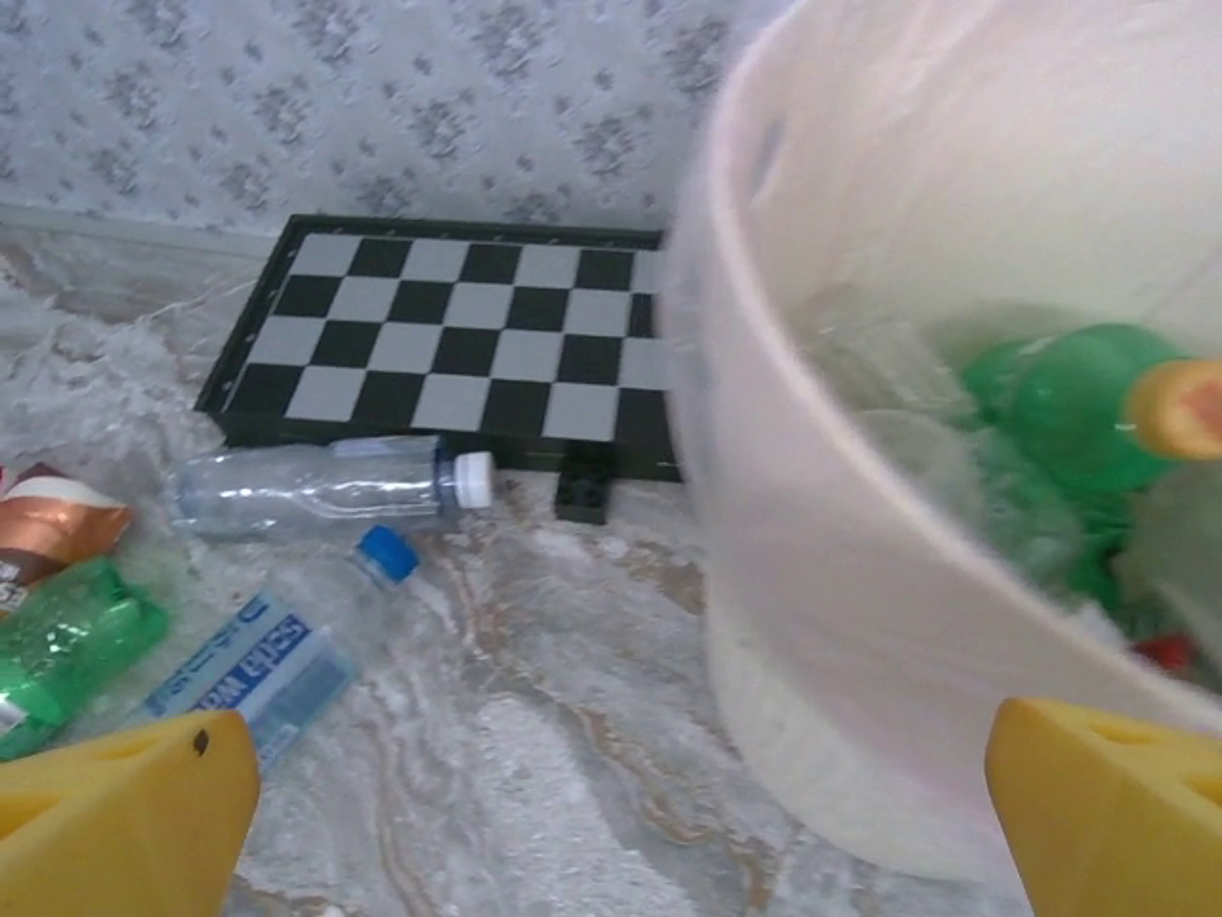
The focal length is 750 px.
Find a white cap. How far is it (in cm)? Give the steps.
Pixel: (474, 480)
Edges: (474, 453), (474, 507)
Size in the image = 507 − 453 = 54 px
Real size ≈ 3.1 cm
Distance from the camera = focal length × real size ÷ size in the image = 750 × 3.1 ÷ 54 = 43.1 cm
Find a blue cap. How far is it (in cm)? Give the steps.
Pixel: (388, 554)
Edges: (367, 532), (409, 570)
Size in the image = √((409 − 367)² + (570 − 532)²) = 57 px
Real size ≈ 3.1 cm
Distance from the camera = focal length × real size ÷ size in the image = 750 × 3.1 ÷ 57 = 40.8 cm
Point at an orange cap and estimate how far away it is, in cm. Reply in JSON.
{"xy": [1182, 409], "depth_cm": 20.6}
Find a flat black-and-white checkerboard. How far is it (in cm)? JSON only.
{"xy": [457, 346], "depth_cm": 47.4}
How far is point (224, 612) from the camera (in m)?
0.426
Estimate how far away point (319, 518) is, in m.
0.415
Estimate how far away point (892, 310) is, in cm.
29.6
